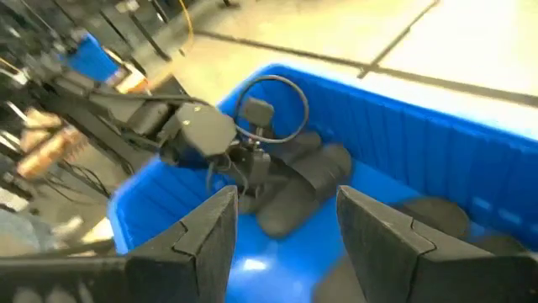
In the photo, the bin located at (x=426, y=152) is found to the right of the gripper.
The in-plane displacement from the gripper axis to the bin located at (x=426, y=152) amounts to 217 millimeters right and 86 millimeters down.
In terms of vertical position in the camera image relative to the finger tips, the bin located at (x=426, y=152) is further up.
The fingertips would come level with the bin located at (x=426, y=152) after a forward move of 269 millimeters.
